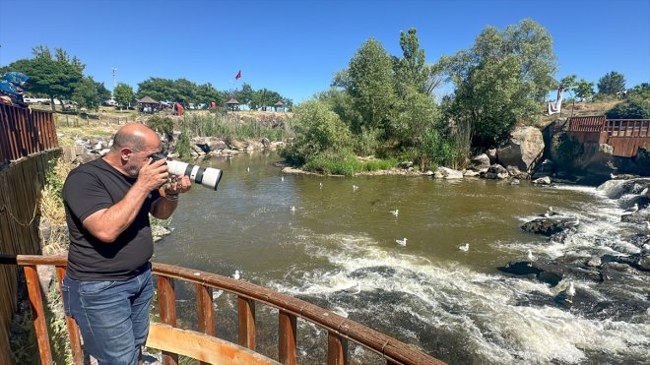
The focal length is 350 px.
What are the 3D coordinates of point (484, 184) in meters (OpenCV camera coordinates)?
(11.16, 0.14, 24.67)

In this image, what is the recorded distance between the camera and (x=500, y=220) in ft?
51.7

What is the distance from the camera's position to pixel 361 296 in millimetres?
9039

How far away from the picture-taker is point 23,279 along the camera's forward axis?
19.7ft

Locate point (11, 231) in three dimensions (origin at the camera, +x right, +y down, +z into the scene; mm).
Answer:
(-4365, 685, 4895)

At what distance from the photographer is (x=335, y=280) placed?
32.3ft

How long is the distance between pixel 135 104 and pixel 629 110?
75214 mm

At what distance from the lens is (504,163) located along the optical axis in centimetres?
2844

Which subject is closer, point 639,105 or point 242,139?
point 639,105

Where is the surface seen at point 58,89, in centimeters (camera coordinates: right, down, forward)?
(-3278, -1151, 4328)

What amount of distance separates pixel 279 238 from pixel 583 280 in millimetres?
9641

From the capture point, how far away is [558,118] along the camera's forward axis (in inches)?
1151

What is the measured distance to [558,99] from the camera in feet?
122

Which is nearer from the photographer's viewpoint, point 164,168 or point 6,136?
point 164,168

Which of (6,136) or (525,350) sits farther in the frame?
(525,350)

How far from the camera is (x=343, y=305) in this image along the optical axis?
340 inches

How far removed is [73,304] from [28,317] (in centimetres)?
331

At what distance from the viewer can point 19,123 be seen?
6883 mm

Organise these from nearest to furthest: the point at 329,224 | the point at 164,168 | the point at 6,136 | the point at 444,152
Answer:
the point at 164,168
the point at 6,136
the point at 329,224
the point at 444,152

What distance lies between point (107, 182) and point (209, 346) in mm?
1524

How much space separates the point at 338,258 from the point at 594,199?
16838 millimetres

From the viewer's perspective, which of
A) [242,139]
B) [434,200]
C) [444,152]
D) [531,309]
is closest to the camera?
[531,309]

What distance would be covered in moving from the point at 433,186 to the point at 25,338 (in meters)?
22.5
